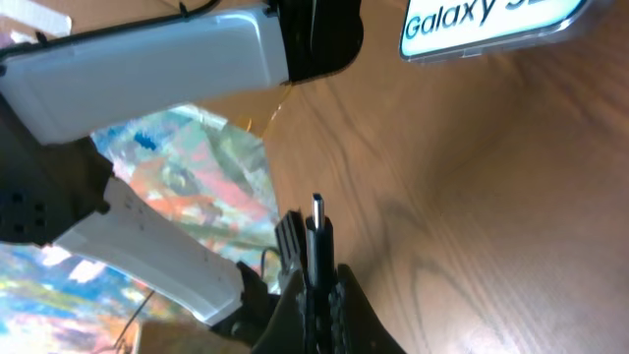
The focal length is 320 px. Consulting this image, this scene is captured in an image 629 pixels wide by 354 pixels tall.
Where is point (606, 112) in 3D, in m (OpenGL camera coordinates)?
(0.252, 0.054, -0.270)

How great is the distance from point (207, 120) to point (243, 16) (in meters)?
0.698

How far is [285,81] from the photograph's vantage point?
0.241 meters

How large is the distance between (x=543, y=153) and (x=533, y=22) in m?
0.277

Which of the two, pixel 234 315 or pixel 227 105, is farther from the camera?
pixel 227 105

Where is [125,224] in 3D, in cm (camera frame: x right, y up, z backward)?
(-16.1, -4.3, -27.4)

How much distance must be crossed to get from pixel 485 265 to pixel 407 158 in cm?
17.4

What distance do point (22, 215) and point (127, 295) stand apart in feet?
4.334

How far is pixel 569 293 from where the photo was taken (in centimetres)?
25.3

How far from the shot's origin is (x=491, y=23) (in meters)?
0.090

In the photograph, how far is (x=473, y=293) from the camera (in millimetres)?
314

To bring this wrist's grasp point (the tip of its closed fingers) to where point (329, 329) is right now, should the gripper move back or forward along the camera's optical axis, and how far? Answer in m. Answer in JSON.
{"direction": "back", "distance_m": 0.029}

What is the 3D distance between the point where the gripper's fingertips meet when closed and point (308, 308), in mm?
23

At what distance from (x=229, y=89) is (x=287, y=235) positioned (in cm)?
40.5

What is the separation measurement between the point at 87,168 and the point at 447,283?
0.361 metres

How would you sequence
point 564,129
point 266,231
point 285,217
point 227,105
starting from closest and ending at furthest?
point 564,129
point 285,217
point 227,105
point 266,231

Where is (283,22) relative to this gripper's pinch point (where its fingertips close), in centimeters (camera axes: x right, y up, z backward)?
(-1.9, 14.1, -12.5)

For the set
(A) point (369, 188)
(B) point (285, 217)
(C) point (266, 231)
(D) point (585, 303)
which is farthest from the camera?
(C) point (266, 231)

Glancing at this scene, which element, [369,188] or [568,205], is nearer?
[568,205]

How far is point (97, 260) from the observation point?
10.63 inches

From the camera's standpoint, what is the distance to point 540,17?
78 millimetres

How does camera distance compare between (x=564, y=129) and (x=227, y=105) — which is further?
(x=227, y=105)

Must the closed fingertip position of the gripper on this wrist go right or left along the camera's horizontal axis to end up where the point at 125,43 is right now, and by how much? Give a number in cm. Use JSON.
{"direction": "left", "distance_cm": 11.7}

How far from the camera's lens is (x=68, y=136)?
0.706ft

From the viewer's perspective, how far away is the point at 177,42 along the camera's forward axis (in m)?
0.206

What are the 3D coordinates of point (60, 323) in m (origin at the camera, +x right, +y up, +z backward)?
(-1.050, -0.617, -1.320)

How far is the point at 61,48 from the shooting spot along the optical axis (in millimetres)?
192
